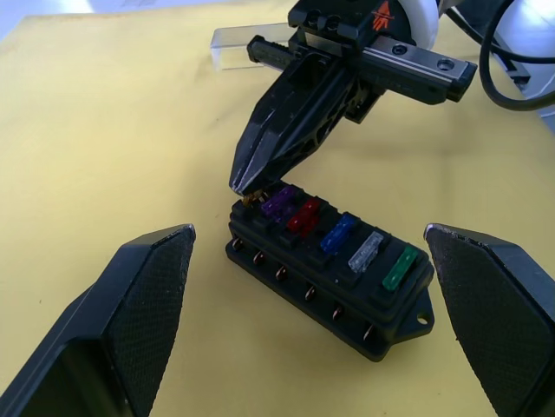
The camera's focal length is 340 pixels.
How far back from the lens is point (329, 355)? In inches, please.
approximately 6.1in
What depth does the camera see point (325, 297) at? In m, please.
approximately 0.161m
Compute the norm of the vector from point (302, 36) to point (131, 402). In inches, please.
approximately 6.1in
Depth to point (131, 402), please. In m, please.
approximately 0.064m
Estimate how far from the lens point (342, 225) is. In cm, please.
approximately 15.8cm
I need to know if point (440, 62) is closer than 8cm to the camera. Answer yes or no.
no
